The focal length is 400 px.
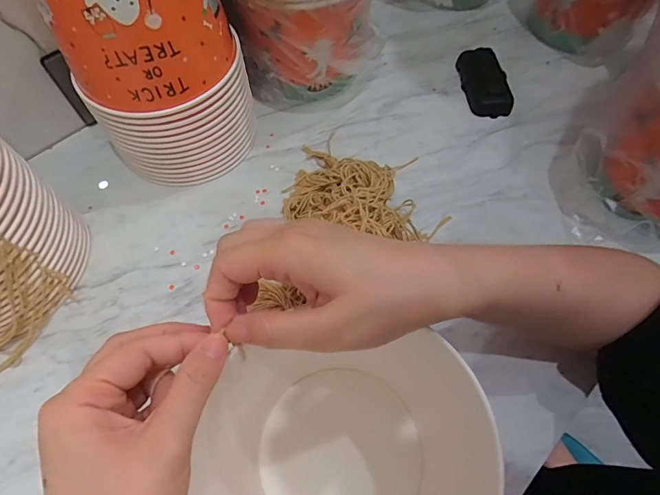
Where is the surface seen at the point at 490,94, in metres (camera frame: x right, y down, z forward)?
(0.202, -0.192, 0.508)

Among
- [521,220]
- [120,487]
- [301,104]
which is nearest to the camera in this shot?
[120,487]

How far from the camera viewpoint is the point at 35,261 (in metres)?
0.348

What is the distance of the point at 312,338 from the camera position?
0.204 meters

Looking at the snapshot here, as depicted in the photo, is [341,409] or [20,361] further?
[20,361]

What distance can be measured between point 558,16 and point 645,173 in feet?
1.073

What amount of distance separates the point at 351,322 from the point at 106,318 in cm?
29.4

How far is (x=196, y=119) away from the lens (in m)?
0.392

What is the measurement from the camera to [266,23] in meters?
0.417

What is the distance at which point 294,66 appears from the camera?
1.525 feet

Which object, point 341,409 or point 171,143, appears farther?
point 171,143

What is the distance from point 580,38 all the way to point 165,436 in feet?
2.103

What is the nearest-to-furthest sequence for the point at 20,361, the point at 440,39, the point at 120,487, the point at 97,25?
1. the point at 120,487
2. the point at 97,25
3. the point at 20,361
4. the point at 440,39

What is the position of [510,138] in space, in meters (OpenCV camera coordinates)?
(0.219, -0.133, 0.489)

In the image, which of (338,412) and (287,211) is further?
(287,211)

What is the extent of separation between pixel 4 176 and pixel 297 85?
12.41 inches

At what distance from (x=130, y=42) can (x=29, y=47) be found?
180 mm

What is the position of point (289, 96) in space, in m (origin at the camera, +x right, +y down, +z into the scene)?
(-0.051, -0.189, 0.503)

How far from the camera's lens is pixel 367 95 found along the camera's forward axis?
0.534 meters

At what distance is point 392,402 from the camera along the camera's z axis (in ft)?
1.123

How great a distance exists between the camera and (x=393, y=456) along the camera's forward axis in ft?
1.062

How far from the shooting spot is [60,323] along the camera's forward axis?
15.18 inches

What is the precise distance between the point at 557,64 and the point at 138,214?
582 millimetres
